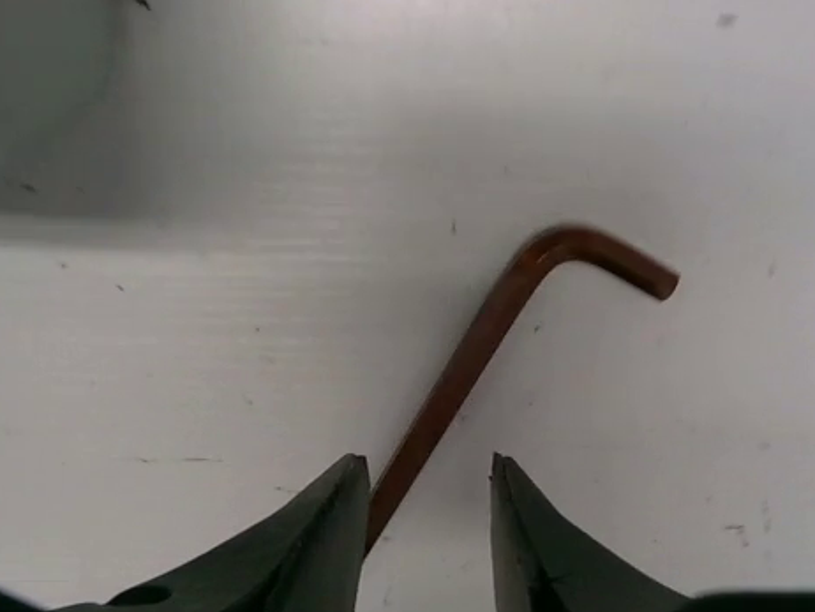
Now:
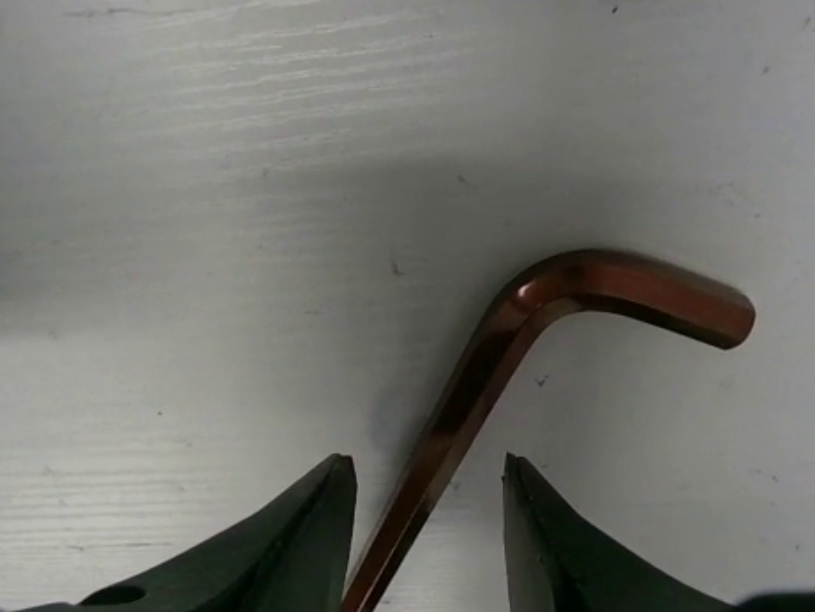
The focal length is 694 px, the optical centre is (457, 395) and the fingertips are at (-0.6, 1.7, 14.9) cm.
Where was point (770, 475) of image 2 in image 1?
[688, 425]
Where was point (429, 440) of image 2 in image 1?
[444, 383]
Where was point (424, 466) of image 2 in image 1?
[436, 407]
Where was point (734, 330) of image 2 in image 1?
[666, 286]
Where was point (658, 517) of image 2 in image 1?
[607, 459]
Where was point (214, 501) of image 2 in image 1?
[272, 418]
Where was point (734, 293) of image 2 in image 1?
[666, 260]
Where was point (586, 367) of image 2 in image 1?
[567, 314]
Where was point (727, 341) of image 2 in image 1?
[662, 294]
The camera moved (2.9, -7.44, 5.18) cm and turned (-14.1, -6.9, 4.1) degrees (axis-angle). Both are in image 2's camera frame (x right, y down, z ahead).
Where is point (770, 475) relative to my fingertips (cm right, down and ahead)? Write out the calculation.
Same point in image 1: (688, 425)
Lens distortion: small
Without the rotation = (688, 425) rotated by (14.1, 6.9, -4.1) degrees = (788, 228)
Shift in y = 228 - 475 = -247 px
Pixels from centre = 228 - 395 = -167 px
Depth = (focal length * move down - pixels from centre * move ahead) / shift = (694 * (-7.44) - (-167) * 5.18) / (-247) = (-5163.36 - (-865.06)) / (-247) = -4298.3 / (-247) = 17.4 cm
Right of the camera = (x - centre x) * depth / focal length = (770 - 457) * 17.4 / 694 = 7.8 cm
Down from the camera = (y - centre y) * depth / focal length = (475 - 395) * 17.4 / 694 = 2.0 cm
From the fingertips = (right, down, depth) - fingertips = (7.8, 2.0, 17.4) - (-0.6, 1.7, 14.9) = (8.4, 0.3, 2.5) cm
Between the fingers? no
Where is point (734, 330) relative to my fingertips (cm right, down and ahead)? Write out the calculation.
Same point in image 1: (666, 286)
Lens distortion: small
Without the rotation = (666, 286) rotated by (14.1, 6.9, -4.1) degrees = (766, 70)
Shift in y = 70 - 330 = -260 px
Pixels from centre = 70 - 395 = -325 px
Depth = (focal length * move down - pixels from centre * move ahead) / shift = (694 * (-7.44) - (-325) * 5.18) / (-260) = (-5163.36 - (-1683.5)) / (-260) = -3479.86 / (-260) = 13.4 cm
Right of the camera = (x - centre x) * depth / focal length = (734 - 457) * 13.4 / 694 = 5.3 cm
Down from the camera = (y - centre y) * depth / focal length = (330 - 395) * 13.4 / 694 = -1.3 cm
From the fingertips = (right, down, depth) - fingertips = (5.3, -1.3, 13.4) - (-0.6, 1.7, 14.9) = (5.9, -3.0, -1.5) cm
Between the fingers? no
